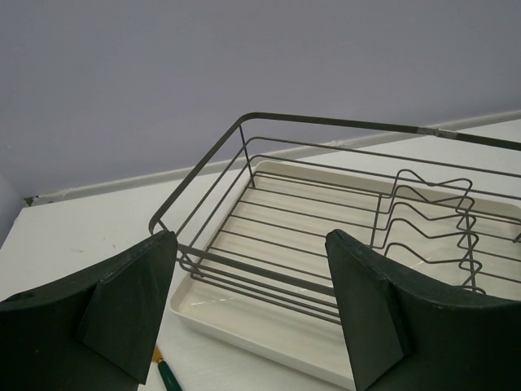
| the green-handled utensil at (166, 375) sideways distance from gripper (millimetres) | 95 left |
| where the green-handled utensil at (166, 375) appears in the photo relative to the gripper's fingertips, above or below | below |
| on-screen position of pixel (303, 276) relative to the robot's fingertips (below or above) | below |
